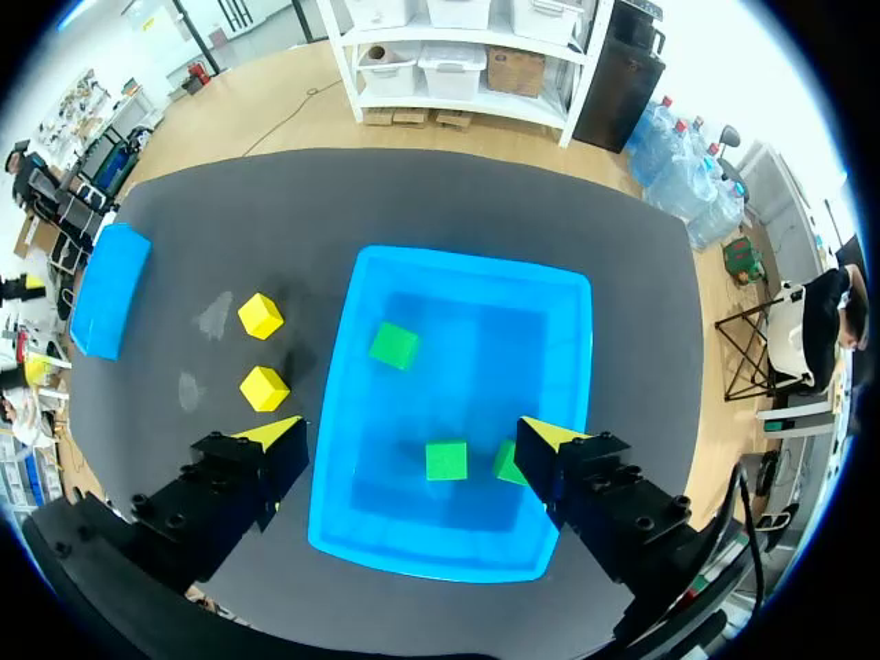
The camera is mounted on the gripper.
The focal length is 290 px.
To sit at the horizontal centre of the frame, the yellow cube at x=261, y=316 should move right.
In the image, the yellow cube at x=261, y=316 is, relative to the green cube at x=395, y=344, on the left.
